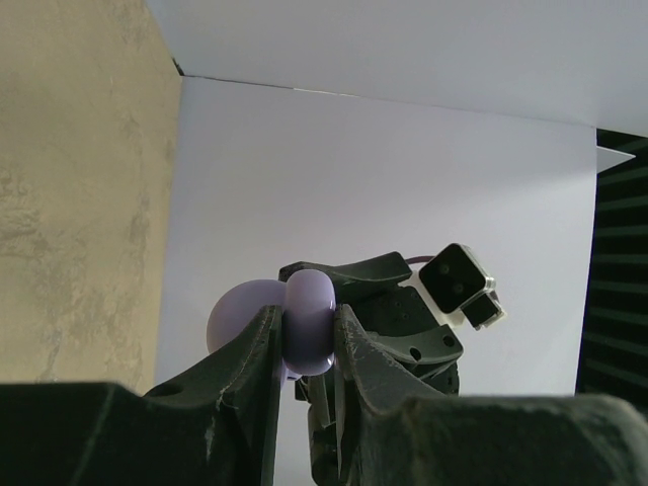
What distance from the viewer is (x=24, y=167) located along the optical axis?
301 mm

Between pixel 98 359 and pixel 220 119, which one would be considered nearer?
pixel 98 359

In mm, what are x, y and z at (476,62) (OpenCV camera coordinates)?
(251, -314, 666)

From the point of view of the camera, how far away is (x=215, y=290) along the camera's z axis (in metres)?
0.750

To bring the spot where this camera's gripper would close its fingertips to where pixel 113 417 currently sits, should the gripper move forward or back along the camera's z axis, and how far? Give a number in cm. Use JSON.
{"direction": "back", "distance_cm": 11.1}

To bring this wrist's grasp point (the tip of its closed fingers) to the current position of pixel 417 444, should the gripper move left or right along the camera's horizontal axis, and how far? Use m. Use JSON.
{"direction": "right", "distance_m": 0.016}

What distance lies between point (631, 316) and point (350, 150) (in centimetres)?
206.9

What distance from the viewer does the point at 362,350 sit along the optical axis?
97 mm

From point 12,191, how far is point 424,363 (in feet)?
1.041

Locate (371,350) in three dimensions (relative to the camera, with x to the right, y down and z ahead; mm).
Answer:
(10, 26, 97)

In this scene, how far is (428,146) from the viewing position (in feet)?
2.762

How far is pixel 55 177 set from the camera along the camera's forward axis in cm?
34.3

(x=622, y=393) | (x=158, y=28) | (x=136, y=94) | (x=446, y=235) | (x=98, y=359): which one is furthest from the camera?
(x=622, y=393)

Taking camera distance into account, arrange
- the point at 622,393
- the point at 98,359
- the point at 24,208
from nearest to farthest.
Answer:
the point at 24,208, the point at 98,359, the point at 622,393

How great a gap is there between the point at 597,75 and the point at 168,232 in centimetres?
82.1

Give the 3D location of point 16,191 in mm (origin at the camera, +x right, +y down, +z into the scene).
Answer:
(-236, -41, 293)

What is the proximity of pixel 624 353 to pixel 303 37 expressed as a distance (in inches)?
92.71

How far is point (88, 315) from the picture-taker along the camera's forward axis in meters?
0.428

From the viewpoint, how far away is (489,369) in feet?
2.804

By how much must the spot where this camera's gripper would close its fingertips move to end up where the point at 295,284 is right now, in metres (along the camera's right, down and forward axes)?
(-0.005, -0.011, 0.001)

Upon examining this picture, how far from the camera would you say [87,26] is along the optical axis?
37.9 centimetres

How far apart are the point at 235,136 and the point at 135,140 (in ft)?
0.893

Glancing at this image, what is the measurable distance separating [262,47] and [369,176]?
31.5 cm

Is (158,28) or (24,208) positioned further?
(158,28)

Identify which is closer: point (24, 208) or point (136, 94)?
point (24, 208)

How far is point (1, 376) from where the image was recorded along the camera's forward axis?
0.963ft

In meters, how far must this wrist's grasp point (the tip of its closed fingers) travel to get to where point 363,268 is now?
0.113
